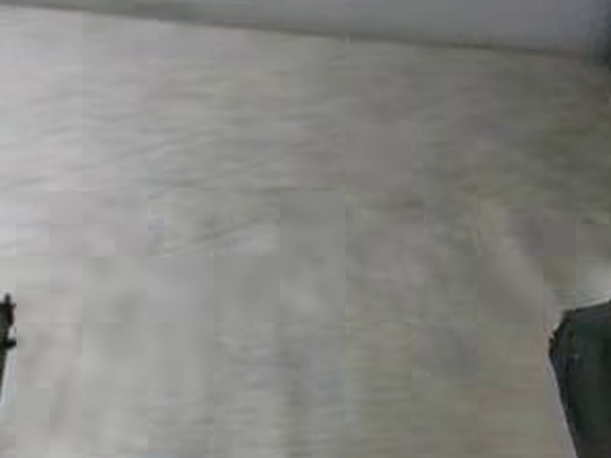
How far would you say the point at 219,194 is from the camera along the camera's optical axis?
36.75 inches

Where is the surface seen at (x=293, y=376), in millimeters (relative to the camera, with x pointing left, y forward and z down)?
(11, 698, 124)

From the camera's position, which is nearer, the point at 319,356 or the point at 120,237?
the point at 319,356

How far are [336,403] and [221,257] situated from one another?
0.217 metres

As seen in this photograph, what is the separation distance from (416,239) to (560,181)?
254 mm

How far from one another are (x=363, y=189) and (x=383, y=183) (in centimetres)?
3.1

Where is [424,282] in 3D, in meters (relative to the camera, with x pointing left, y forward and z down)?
(-0.116, 0.844, 0.054)

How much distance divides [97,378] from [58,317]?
0.088 m

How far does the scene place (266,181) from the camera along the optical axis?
3.182 feet

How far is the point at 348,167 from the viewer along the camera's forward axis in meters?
1.025

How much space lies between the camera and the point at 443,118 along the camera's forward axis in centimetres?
118.3

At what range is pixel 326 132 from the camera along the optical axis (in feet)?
3.614

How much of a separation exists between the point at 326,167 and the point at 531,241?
9.78 inches

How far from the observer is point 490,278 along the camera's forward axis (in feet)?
2.845

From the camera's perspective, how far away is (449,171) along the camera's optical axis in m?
1.052

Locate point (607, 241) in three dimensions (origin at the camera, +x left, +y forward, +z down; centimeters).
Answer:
(-32.7, 95.7, 1.6)

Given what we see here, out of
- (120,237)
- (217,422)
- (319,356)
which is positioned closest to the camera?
(217,422)

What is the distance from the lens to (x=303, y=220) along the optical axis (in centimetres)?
91.0

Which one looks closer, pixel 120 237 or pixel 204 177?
pixel 120 237

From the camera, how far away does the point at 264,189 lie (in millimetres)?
955

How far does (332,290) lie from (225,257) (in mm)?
111

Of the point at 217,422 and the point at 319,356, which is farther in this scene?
the point at 319,356

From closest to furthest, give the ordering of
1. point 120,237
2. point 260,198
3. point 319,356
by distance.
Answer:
1. point 319,356
2. point 120,237
3. point 260,198
